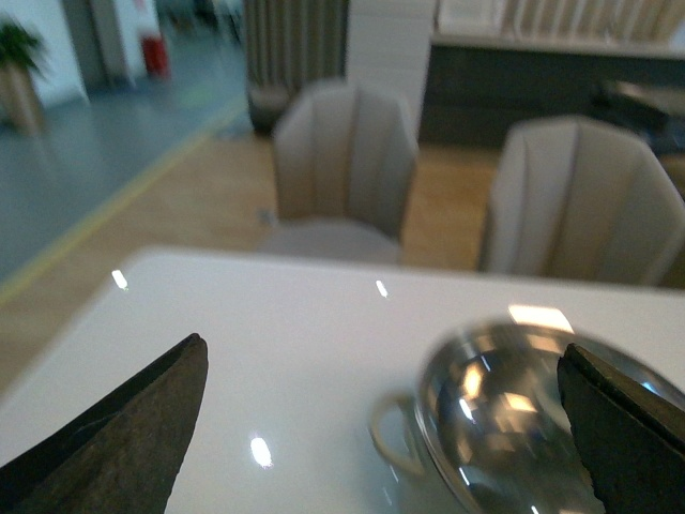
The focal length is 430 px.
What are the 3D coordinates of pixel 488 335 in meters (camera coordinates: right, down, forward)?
(0.142, 0.070, 0.413)

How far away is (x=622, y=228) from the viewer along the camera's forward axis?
94.6 centimetres

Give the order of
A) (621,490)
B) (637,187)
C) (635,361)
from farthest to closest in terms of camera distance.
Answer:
(637,187) → (635,361) → (621,490)

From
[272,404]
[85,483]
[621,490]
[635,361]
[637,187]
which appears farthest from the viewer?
[637,187]

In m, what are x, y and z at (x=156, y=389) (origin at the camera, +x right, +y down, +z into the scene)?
(-0.034, 0.023, 0.077)

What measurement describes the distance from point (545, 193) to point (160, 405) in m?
1.027

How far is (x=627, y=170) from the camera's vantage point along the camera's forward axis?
3.084ft

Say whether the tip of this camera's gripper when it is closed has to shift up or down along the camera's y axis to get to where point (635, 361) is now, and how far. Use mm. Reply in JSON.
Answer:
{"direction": "down", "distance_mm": 73}

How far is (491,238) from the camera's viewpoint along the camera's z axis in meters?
0.958

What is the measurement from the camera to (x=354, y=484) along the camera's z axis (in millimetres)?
415

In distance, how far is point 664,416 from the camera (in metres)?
0.075

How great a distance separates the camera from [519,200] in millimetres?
952

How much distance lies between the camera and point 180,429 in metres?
0.087

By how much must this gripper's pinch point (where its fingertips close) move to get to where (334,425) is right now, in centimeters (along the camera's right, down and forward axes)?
(-1.7, 15.6, 36.4)

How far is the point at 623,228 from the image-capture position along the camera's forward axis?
0.945m

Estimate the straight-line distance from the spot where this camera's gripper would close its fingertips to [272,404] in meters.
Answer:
0.422

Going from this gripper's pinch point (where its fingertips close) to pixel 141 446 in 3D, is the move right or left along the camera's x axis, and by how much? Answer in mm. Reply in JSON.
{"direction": "left", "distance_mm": 43}

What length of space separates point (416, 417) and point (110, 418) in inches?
11.90

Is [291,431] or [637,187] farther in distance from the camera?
[637,187]

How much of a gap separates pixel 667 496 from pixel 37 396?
597 millimetres

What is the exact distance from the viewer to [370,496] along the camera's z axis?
0.407 metres

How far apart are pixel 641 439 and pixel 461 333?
13.66 inches

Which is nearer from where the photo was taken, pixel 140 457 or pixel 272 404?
pixel 140 457

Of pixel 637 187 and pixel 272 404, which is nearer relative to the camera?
pixel 272 404

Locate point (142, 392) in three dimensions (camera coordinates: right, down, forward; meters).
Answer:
(-0.036, 0.023, 0.076)

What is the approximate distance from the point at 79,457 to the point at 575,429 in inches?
3.75

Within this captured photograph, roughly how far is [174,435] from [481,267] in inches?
37.91
